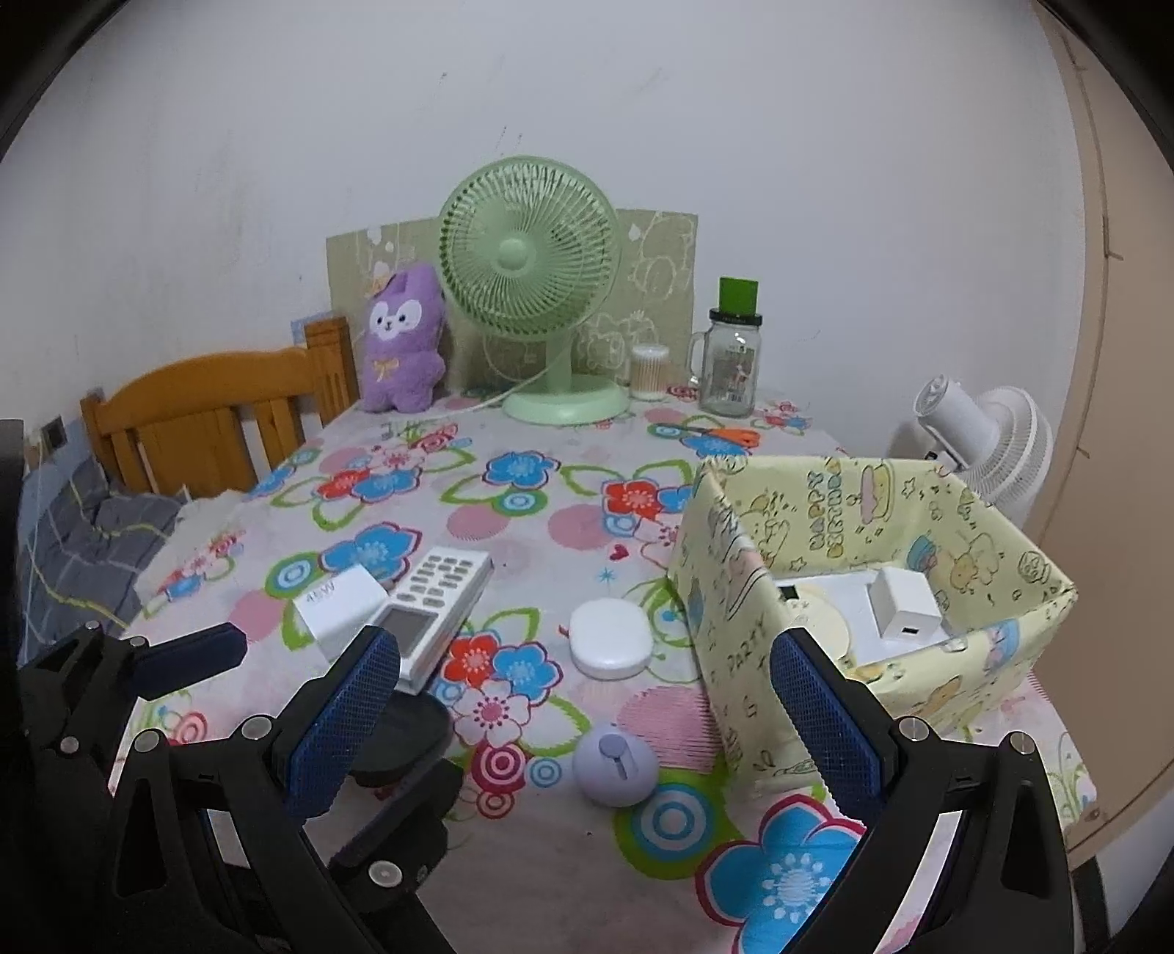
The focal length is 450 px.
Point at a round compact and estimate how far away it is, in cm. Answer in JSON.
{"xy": [609, 630], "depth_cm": 24.3}
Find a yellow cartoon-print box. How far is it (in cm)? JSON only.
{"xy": [760, 518], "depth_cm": 25.2}
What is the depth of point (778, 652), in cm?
10.6
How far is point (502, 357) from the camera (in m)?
0.684
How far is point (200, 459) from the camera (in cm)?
72.3
